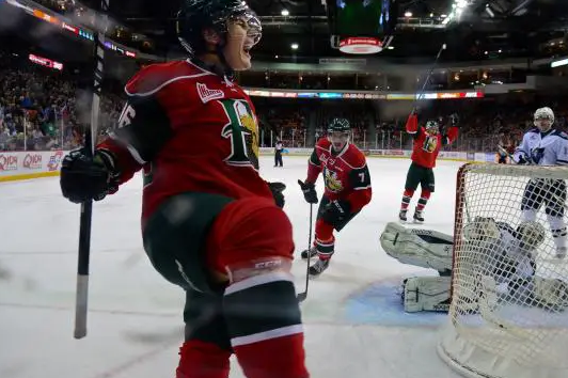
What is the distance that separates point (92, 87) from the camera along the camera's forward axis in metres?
1.26

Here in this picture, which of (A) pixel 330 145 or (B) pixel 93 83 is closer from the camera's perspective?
(B) pixel 93 83

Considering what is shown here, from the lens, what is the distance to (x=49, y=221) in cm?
520

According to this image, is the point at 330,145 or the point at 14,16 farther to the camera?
the point at 14,16

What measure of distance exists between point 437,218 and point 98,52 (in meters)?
5.54

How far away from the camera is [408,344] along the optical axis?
2169 mm

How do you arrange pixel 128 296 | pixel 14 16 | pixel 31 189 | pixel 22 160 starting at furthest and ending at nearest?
pixel 14 16, pixel 22 160, pixel 31 189, pixel 128 296

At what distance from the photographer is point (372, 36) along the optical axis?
1085 cm

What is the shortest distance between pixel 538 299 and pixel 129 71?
2412 cm

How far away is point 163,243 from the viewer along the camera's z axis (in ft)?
3.05

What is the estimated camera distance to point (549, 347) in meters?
1.91

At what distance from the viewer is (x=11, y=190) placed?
7.85 metres

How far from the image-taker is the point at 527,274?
2173 millimetres

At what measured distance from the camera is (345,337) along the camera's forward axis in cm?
225

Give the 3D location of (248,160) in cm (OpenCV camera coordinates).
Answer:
(-8, -7, 107)

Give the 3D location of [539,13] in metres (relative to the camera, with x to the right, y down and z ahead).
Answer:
(11.57, -7.95, 20.15)

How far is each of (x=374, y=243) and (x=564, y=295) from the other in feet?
7.45

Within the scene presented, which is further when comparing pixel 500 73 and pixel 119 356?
pixel 500 73

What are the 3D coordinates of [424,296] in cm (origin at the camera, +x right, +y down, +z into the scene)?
(81, 62, 261)

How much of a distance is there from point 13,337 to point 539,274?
260cm

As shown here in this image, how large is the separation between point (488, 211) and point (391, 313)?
0.86 m

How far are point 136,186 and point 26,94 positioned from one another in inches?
328

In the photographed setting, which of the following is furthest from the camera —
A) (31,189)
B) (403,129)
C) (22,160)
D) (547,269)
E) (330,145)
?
(403,129)
